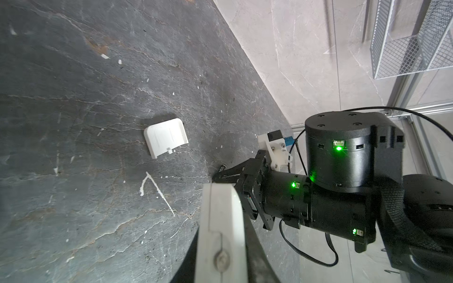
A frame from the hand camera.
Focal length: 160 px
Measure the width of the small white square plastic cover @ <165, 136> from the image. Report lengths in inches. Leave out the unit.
2
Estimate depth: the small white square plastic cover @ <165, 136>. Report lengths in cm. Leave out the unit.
21
